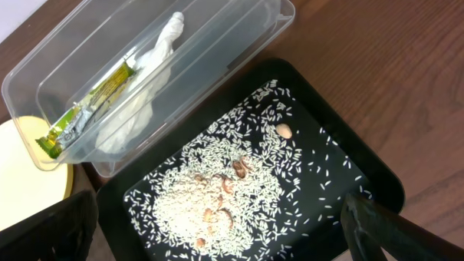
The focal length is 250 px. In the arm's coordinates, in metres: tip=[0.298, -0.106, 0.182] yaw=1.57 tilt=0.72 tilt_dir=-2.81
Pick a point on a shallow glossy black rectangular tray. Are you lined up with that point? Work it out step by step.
Shallow glossy black rectangular tray: at (320, 246)
Spot straight below the gripper: (263, 194)
Gap right in the picture: about 0.054 m
Gap up in the picture: about -0.049 m
Picture right, in the arm's axes = (cos(yaw), sin(yaw)) = (cos(1.57), sin(1.57)) = (0.001, 1.000)
Picture up, in the arm's axes = (-sin(yaw), cos(yaw)) = (-1.000, 0.001)
Move = gap right * picture right + gap up * picture up = 0.054 * (0.001, 1.000) + (-0.049) * (-1.000, 0.001) = (0.049, 0.054) m
New position = tip + move = (0.298, -0.106) + (0.049, 0.054) = (0.347, -0.052) m
Length of the move = sqrt(0.049^2 + 0.054^2) = 0.073 m
Lined up (within 0.02 m)? 0.073 >= 0.02, so no
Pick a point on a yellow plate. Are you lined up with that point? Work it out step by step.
Yellow plate: at (16, 189)
Spot straight below the gripper: (263, 194)
Gap right in the picture: about -0.352 m
Gap up in the picture: about -0.001 m
Picture right, in the arm's axes = (cos(yaw), sin(yaw)) = (cos(1.57), sin(1.57)) = (0.001, 1.000)
Picture up, in the arm's axes = (-sin(yaw), cos(yaw)) = (-1.000, 0.001)
Move = gap right * picture right + gap up * picture up = -0.352 * (0.001, 1.000) + (-0.001) * (-1.000, 0.001) = (0.001, -0.352) m
New position = tip + move = (0.298, -0.106) + (0.001, -0.352) = (0.299, -0.458) m
Length of the move = sqrt(0.001^2 + (-0.352)^2) = 0.352 m
Lined up (within 0.02 m)? 0.352 >= 0.02, so no
